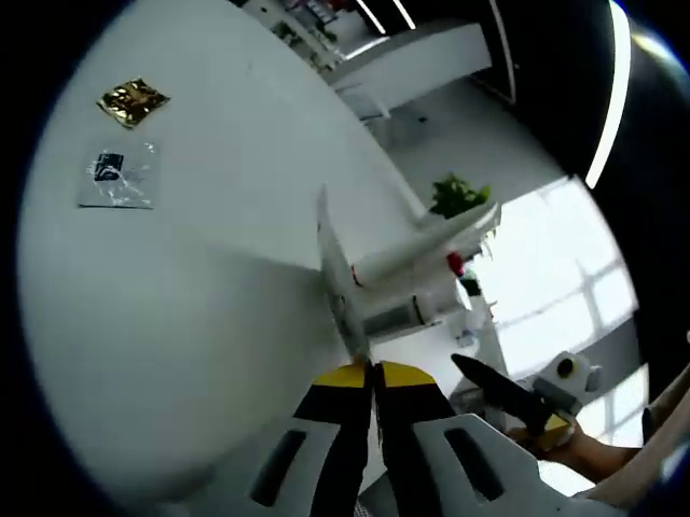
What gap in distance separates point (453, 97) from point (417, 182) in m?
1.615

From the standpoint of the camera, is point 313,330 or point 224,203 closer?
point 224,203

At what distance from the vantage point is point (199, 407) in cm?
8.0

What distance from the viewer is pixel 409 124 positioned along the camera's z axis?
109.08 inches

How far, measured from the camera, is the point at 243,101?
21.5cm

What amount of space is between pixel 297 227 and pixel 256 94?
24.8 centimetres

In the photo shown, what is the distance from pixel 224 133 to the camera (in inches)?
6.79

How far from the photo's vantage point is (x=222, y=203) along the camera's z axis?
152 mm

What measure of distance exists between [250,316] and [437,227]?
0.165m

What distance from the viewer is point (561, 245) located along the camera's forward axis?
1741 mm

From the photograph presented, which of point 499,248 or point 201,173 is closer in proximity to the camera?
point 201,173

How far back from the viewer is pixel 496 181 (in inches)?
86.52

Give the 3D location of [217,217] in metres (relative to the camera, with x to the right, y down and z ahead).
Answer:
(-0.114, -0.036, 0.144)

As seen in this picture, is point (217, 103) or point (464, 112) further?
point (464, 112)

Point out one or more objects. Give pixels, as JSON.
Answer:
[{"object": "clear sachet", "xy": [119, 178]}, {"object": "gold sachet", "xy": [133, 99]}, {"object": "thin white sheet", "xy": [337, 270]}]

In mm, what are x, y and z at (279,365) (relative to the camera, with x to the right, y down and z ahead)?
(-63, 73, 145)

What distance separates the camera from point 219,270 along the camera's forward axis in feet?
0.434

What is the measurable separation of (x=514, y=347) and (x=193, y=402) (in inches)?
95.62
